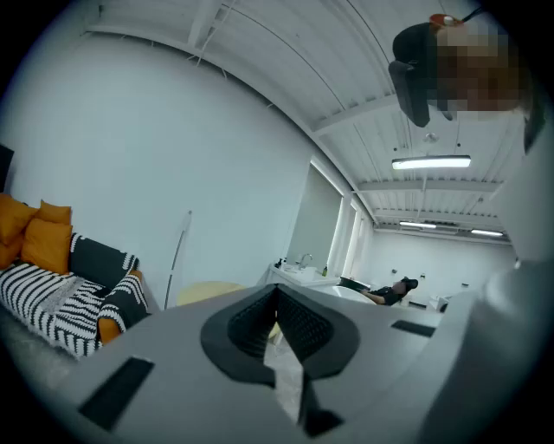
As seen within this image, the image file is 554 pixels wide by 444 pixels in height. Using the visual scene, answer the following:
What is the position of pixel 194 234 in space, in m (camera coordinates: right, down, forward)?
(-0.722, 0.110, 1.022)

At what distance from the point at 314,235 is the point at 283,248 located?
847 millimetres

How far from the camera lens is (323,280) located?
1450mm

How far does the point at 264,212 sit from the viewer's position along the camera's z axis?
144.9 centimetres

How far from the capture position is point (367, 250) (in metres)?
4.306

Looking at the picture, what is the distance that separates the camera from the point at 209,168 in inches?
41.51

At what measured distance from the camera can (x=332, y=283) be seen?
5.292 ft

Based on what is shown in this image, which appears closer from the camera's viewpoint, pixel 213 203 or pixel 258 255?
pixel 213 203

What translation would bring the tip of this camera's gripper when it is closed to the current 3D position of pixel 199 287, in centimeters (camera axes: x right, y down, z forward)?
(-48.0, 34.3, 56.5)

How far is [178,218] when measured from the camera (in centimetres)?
93.4

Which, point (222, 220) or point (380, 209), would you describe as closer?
point (222, 220)

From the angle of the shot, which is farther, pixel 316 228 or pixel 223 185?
pixel 316 228

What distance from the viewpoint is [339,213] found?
112.83 inches

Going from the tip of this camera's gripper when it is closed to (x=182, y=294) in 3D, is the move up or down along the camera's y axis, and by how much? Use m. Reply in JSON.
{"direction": "down", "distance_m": 0.321}

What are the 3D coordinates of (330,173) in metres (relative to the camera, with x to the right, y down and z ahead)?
(0.968, -0.885, 2.234)

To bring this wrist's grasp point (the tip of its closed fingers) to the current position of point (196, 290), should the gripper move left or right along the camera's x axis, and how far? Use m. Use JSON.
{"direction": "left", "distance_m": 0.469}

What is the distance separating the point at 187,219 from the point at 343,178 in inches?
111.98

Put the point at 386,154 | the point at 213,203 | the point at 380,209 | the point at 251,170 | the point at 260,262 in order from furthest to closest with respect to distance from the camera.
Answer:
the point at 380,209, the point at 386,154, the point at 260,262, the point at 251,170, the point at 213,203

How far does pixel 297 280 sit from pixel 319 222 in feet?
4.562

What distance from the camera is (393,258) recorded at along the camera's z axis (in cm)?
373.3

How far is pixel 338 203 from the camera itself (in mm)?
2797

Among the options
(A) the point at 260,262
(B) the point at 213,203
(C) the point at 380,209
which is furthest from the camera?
(C) the point at 380,209

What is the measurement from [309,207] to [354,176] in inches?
58.86

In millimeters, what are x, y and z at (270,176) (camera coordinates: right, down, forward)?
(-82, -523, 1457)

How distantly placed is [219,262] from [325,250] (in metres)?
2.099

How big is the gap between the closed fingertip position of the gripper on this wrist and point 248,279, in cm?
144.3

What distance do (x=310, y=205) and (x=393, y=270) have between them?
4398 mm
